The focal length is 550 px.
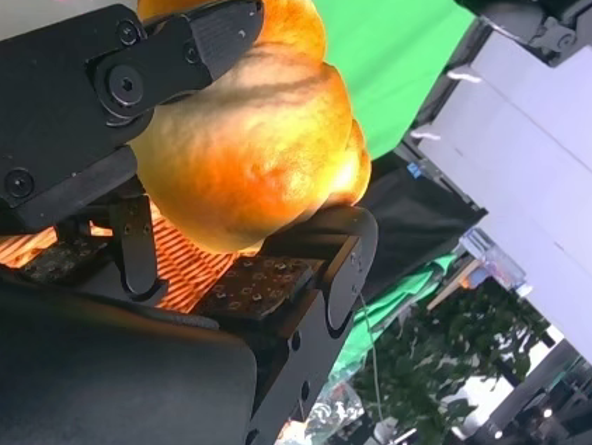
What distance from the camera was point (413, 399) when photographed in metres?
4.611

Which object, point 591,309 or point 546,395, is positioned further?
point 546,395

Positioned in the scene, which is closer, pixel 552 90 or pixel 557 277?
pixel 552 90

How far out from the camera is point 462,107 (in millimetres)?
2787

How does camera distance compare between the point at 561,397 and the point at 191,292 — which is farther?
the point at 561,397

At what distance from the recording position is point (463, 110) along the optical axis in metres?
2.787

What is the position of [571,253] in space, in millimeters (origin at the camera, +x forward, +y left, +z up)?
(2647, -1304, -146)

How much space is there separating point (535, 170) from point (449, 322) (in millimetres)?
2672

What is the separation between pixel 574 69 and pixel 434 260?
158.2 cm

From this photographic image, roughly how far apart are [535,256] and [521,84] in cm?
87.2

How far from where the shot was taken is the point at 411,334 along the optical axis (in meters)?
4.914

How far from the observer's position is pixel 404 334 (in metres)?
4.894

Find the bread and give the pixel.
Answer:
(254, 131)

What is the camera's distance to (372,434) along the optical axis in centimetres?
117.4

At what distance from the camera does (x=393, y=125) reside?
683 mm

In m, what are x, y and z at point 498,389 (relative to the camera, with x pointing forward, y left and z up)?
(5.470, -1.983, -1.640)

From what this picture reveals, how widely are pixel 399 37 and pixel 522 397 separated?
6.132 meters

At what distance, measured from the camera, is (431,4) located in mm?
513
